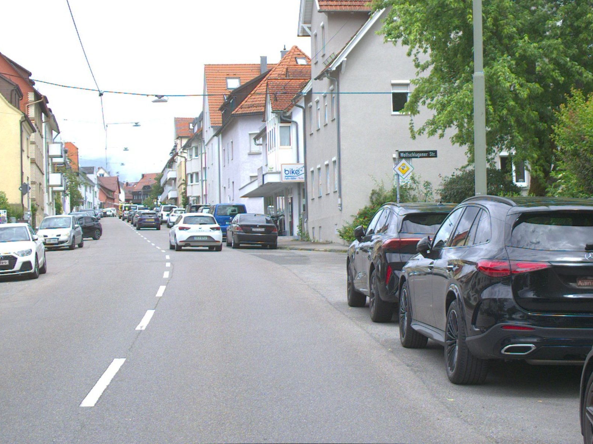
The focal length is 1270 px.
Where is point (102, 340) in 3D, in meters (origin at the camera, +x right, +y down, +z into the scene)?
(-2.19, 1.33, 14.32)

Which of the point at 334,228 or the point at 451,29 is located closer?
the point at 451,29

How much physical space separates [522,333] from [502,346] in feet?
0.85

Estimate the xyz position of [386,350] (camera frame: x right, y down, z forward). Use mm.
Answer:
(947, 1355, 13452)

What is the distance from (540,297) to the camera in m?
10.0

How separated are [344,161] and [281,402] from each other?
1713 inches

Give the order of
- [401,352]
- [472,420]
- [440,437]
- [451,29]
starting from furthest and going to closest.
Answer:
[451,29]
[401,352]
[472,420]
[440,437]

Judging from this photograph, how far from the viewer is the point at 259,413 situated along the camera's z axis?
904cm

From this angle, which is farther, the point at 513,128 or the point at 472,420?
the point at 513,128

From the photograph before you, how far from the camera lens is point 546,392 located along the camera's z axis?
1049 cm

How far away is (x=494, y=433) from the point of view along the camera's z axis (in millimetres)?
8472

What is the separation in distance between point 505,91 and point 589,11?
3502 millimetres

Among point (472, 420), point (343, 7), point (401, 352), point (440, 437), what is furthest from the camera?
point (343, 7)

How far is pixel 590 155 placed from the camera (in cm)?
2158

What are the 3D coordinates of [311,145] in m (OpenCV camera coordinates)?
(0.78, -3.94, 65.78)

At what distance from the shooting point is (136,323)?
54.2 feet

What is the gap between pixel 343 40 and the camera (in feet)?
174

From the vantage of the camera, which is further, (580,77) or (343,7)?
(343,7)

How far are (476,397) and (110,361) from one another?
3989 millimetres

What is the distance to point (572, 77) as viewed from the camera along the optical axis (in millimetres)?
33440

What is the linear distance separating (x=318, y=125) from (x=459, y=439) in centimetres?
5155

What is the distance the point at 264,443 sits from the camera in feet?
26.0

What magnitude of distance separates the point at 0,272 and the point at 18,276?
46cm
